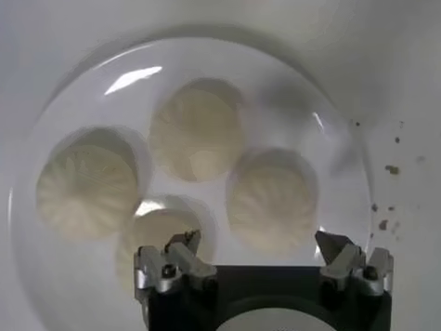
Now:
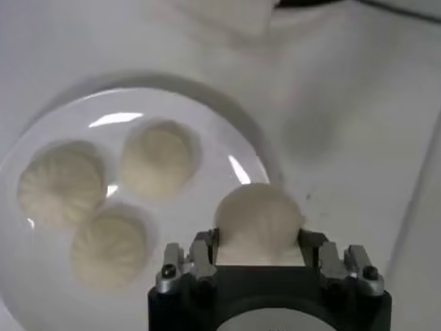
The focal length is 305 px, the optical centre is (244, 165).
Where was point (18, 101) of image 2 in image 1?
[19, 96]
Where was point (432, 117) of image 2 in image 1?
out of view
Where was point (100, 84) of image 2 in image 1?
[107, 52]
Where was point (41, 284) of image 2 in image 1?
[91, 311]
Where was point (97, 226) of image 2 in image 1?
[140, 228]
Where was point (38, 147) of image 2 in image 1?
[50, 143]
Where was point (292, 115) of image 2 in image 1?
[358, 36]
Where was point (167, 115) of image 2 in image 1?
[196, 69]
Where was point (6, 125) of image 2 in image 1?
[12, 128]
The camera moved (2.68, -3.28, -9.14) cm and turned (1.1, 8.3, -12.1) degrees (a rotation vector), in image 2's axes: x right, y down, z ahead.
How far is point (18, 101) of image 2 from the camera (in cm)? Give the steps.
In image 1: (19, 96)
Lens distortion: small
With the camera's turn undone = (19, 96) rotated by (-1.1, -8.3, 12.1) degrees = (-33, 38)
Disparity in y = 38 - 101 = -63 px
Pixels from centre = 38 - 165 = -127 px
Depth = (focal length * move down - pixels from centre * move ahead) / disparity = (305 * (-3.28) - (-127) * (-9.14)) / (-63) = (-1000.4 - 1160.78) / (-63) = -2161.18 / (-63) = 34.3 cm
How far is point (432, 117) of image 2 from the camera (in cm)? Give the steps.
In image 1: out of view, so can't triangulate
Depth: about 44.2 cm
